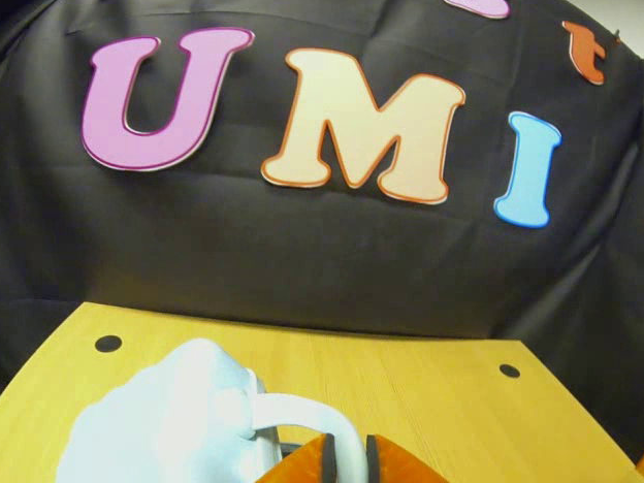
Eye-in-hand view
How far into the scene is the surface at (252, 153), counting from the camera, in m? 0.546 m
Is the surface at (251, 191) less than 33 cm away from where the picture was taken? no
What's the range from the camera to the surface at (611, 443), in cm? 34.3 cm
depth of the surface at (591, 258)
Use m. 0.696 m
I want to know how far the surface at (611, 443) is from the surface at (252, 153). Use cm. 95.3 cm
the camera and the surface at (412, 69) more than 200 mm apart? yes
